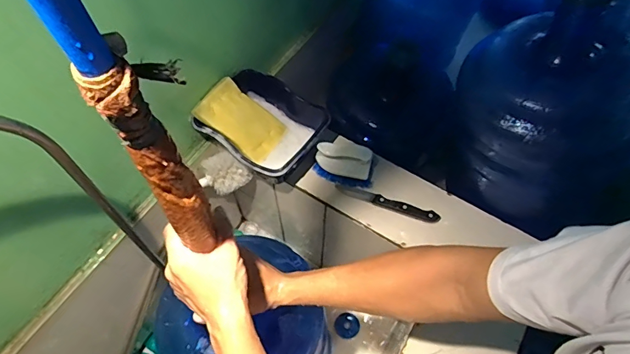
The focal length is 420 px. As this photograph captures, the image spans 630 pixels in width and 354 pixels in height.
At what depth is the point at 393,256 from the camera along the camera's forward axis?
1.597 feet

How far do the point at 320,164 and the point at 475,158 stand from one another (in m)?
0.257

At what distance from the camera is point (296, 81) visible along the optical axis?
2.949ft

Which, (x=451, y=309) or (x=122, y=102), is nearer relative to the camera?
(x=122, y=102)

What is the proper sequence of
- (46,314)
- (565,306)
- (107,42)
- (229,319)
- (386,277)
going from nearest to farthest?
(107,42) < (565,306) < (229,319) < (386,277) < (46,314)

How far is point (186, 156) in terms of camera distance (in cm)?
77.7

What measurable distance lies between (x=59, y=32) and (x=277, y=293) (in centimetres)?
40.4

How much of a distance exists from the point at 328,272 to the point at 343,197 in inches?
9.03

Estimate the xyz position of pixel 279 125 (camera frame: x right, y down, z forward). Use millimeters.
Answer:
(-66, -96, 780)

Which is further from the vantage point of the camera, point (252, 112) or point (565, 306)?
point (252, 112)

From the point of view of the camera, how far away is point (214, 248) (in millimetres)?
447

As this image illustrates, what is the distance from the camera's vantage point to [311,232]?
111.7 cm

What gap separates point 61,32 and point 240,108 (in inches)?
21.32

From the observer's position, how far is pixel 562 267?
328mm

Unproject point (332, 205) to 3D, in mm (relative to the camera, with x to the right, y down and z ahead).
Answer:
(30, 51, 733)

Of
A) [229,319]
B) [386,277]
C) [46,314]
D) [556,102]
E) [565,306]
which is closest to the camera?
[565,306]

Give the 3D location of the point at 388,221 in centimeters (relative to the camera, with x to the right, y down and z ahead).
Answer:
(12.5, 7.6, 71.1)

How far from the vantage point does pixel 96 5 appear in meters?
0.485

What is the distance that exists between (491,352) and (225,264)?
419 mm

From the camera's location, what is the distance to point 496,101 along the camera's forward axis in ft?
1.915

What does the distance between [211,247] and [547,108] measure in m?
0.450

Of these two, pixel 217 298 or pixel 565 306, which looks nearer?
pixel 565 306

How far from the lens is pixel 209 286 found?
0.428 meters
